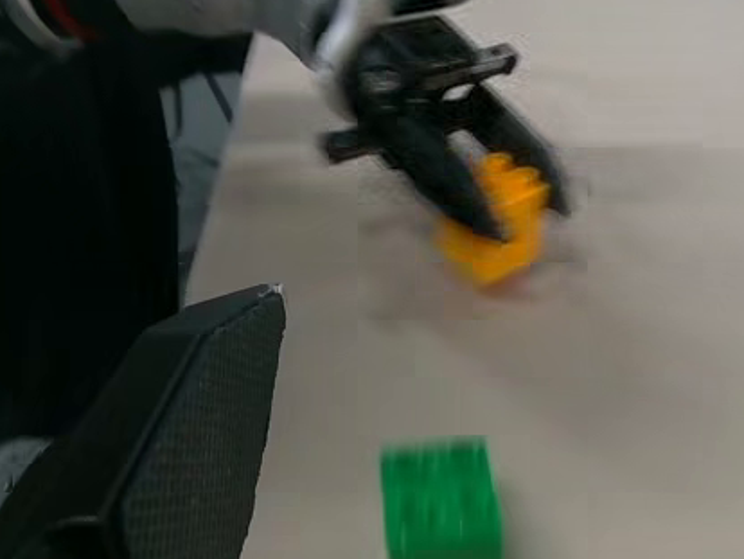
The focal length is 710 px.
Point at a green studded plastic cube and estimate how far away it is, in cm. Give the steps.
Pixel: (442, 511)
Endpoints: (385, 529), (500, 514)
Apparent size = √((500 − 385)² + (529 − 514)²) = 116 px
True size ≈ 3.0 cm
Distance from the camera = focal length × true size / apparent size = 710 × 3.0 / 116 = 18.4 cm
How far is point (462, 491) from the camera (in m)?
0.187
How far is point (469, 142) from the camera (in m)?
0.346
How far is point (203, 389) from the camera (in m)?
0.073
